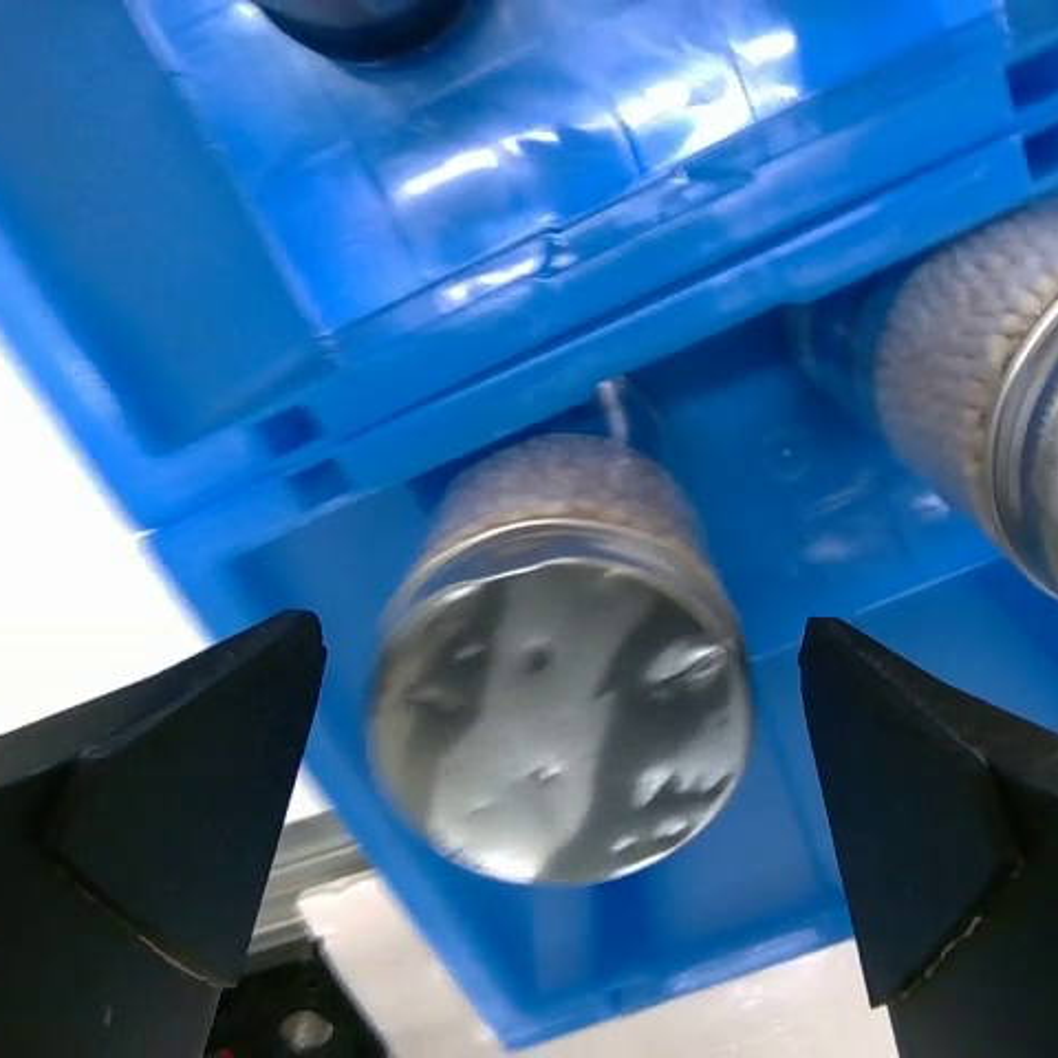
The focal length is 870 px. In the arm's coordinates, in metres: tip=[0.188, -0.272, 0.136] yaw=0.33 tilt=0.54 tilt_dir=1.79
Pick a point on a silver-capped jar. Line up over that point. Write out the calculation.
Silver-capped jar: pixel (558, 739)
Where the gripper would land: (556, 634)
Offset right in the picture ≈ 0.000 m
Offset up in the picture ≈ -0.003 m
Picture right, in the arm's axes = (cos(yaw), sin(yaw)) = (cos(0.33), sin(0.33)) = (0.946, 0.324)
Picture up, in the arm's axes = (-sin(yaw), cos(yaw)) = (-0.324, 0.946)
Move = offset right * picture right + offset up * picture up = 0.000 * (0.946, 0.324) + (-0.003) * (-0.324, 0.946) = (0.001, -0.003) m
Goal = tip + move = (0.188, -0.272) + (0.001, -0.003) = (0.189, -0.275) m
Distance to move = sqrt(0.001^2 + (-0.003)^2) = 0.003 m
Lined up to begin with (within 0.02 m)? 0.003 < 0.02, so yes
